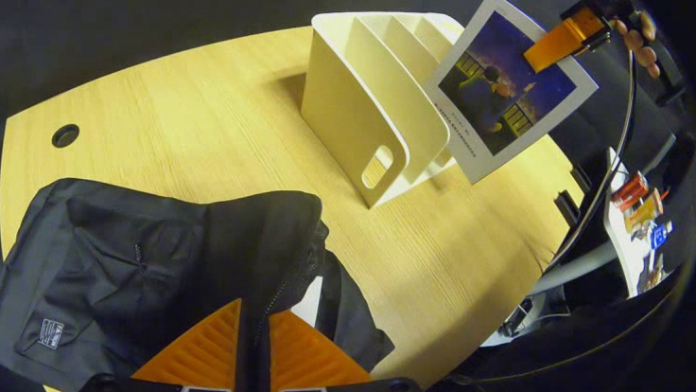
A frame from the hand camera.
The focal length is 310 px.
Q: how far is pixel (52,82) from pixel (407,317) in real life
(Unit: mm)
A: approximately 724 millimetres
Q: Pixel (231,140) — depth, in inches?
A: approximately 16.2 inches
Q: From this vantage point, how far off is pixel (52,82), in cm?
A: approximately 30.4 centimetres
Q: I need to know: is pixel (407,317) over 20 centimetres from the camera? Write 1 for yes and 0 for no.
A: 1
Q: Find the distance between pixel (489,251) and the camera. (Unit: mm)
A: approximately 478 millimetres
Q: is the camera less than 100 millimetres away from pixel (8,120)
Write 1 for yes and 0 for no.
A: 0
